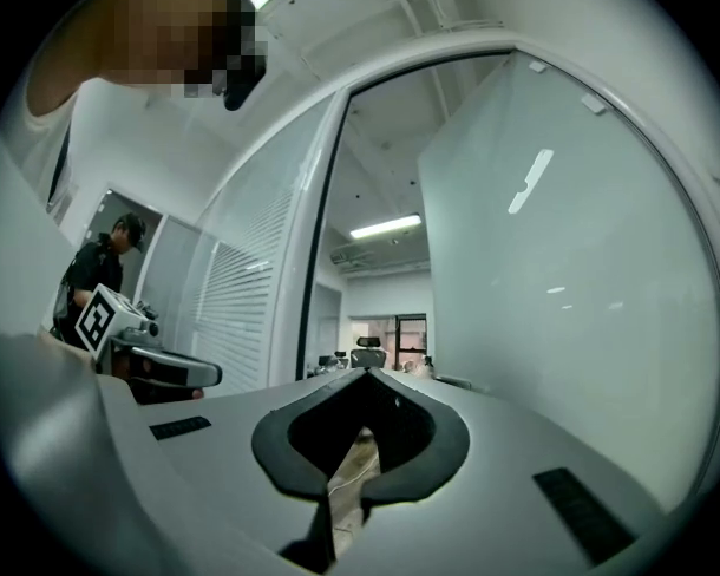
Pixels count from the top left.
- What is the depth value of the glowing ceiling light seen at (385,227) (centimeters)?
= 254.3
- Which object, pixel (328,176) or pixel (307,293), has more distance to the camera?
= pixel (328,176)
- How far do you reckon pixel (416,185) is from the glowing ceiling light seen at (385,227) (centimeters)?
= 75.5
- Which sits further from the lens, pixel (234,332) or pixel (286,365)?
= pixel (234,332)
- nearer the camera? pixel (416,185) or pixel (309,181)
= pixel (309,181)
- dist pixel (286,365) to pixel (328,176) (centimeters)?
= 53.3
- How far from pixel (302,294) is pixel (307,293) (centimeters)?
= 1.1
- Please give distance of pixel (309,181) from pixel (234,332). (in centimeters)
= 51.3
